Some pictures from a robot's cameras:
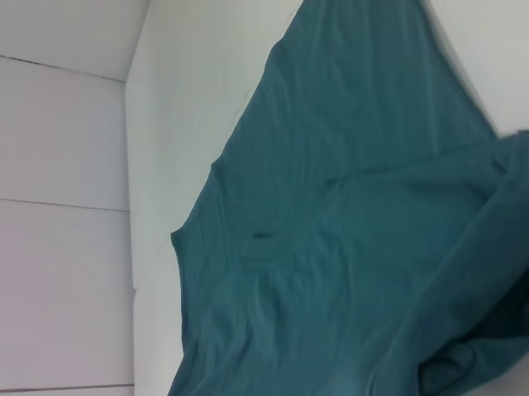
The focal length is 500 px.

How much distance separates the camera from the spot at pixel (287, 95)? approximately 48.9 cm
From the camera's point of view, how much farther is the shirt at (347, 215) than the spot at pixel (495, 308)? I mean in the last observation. approximately 12.9 cm
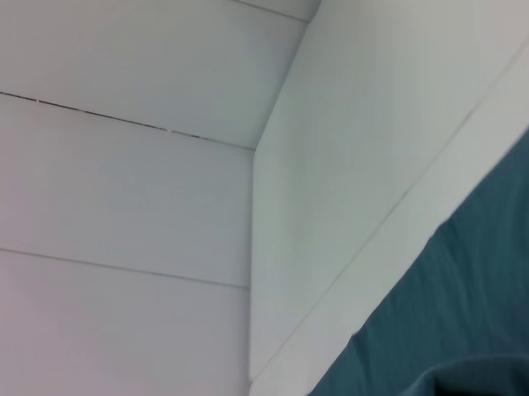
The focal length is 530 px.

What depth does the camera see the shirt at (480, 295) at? approximately 40.7 cm
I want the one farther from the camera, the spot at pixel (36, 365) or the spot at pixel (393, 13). the spot at pixel (36, 365)
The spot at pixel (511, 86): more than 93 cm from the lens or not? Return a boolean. false
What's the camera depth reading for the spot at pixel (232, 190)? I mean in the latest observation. approximately 128.6 cm
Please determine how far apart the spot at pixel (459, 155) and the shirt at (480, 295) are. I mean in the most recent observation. approximately 13.0 cm
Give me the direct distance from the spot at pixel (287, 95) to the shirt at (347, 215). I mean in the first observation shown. approximately 16.5 cm
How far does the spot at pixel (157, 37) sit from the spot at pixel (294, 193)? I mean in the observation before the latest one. approximately 73.0 cm
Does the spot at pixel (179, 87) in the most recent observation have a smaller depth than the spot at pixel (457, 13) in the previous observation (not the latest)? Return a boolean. false
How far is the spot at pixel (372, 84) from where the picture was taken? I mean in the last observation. approximately 69.7 cm
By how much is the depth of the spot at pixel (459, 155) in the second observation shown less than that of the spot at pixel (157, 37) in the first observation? 58.1 cm
